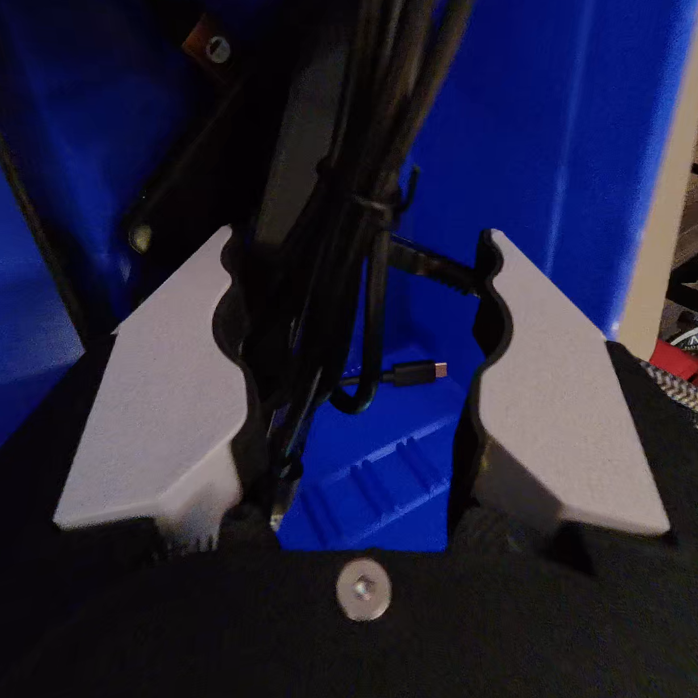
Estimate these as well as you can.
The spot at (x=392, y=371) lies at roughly 22.8cm from the camera.
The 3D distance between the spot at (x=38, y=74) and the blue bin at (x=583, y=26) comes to 15.4cm.
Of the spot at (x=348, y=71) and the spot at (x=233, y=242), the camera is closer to the spot at (x=348, y=71).
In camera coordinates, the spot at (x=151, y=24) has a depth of 12.6cm.
